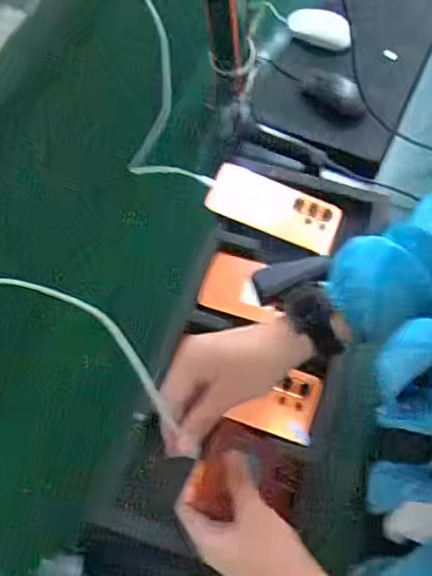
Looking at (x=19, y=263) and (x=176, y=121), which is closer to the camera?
(x=19, y=263)

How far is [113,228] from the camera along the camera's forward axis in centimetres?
67.8

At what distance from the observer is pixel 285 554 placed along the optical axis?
1.417ft

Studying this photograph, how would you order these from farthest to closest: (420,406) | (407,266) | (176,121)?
(176,121) > (420,406) > (407,266)

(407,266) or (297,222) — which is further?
(297,222)

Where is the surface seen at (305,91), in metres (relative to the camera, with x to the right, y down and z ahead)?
(0.133, -0.294, 0.794)

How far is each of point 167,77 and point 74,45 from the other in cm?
9.8

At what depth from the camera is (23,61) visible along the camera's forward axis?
1.857 feet

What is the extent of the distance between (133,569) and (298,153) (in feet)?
1.814

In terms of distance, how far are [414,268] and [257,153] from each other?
410mm

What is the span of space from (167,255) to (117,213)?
78 millimetres

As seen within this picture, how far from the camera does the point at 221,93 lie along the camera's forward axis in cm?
82.3

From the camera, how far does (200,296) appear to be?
2.330 feet

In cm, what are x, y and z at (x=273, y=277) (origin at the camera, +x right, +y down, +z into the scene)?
(5.2, -1.0, 48.6)

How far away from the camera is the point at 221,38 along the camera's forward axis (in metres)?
0.758

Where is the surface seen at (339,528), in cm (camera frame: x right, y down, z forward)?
(12.6, 24.4, 55.7)

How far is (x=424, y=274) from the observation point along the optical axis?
41.0 cm

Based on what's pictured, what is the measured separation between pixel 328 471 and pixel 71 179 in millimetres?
437

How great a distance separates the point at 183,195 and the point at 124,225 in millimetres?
81

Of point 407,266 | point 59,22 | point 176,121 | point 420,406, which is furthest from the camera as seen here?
point 176,121

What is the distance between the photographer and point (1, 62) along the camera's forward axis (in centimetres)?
56.4

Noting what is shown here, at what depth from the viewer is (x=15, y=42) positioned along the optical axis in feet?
1.805

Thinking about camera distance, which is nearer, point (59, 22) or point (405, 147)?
point (59, 22)
